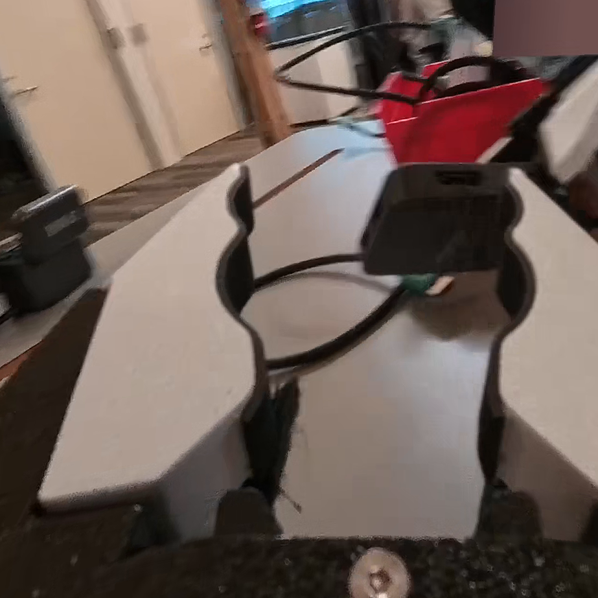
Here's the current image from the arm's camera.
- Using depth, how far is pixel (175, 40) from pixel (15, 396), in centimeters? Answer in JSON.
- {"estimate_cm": 533.9}
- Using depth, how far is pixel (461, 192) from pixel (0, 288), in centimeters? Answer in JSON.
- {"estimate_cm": 44.9}
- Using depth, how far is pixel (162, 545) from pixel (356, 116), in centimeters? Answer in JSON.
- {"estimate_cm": 464.1}
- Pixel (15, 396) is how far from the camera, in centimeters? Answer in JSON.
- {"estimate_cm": 8.1}
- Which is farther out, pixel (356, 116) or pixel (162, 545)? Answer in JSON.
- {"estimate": "pixel (356, 116)"}
